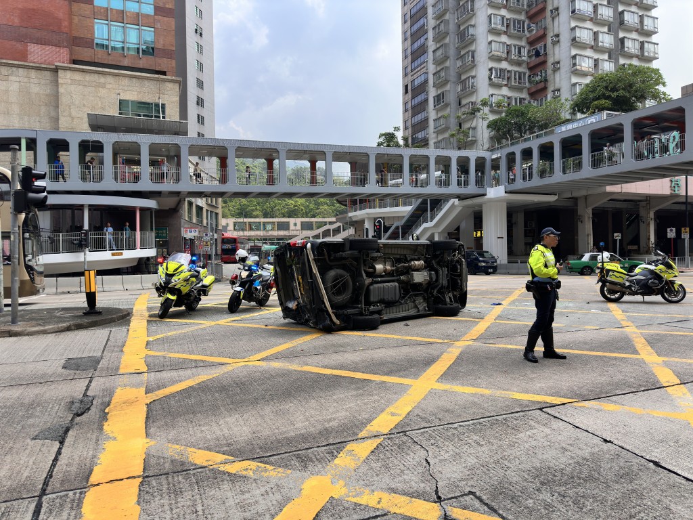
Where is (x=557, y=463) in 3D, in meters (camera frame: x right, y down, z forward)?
(1.43, 1.37, 3.25)

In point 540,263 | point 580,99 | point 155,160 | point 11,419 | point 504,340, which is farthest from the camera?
point 580,99

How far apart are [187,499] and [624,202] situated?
48.1 metres

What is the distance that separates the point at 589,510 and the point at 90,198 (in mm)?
27955

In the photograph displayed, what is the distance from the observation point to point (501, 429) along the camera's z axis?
3.83 m

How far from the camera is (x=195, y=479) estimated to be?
305 centimetres

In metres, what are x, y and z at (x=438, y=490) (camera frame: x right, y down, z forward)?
(0.55, 1.39, 2.91)

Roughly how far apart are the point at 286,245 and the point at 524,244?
143 ft

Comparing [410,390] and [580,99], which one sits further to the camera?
[580,99]

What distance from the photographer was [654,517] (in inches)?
102

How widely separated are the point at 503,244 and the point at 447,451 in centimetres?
3466

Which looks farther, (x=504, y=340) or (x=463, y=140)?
(x=463, y=140)

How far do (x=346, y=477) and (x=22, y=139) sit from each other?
101ft

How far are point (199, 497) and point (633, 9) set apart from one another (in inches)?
3049

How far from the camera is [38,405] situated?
179 inches

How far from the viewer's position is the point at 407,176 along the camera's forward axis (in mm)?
33125

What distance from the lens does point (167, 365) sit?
6.12 metres

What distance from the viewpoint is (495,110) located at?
197 ft

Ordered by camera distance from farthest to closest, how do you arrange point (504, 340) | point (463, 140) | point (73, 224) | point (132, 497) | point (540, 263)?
point (463, 140) > point (73, 224) > point (504, 340) > point (540, 263) > point (132, 497)

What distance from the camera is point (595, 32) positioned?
57594 millimetres

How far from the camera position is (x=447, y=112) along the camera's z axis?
67312mm

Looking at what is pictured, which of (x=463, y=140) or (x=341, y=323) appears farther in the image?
(x=463, y=140)

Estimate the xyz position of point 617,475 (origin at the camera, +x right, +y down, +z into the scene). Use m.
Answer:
(1.73, 1.38, 3.07)
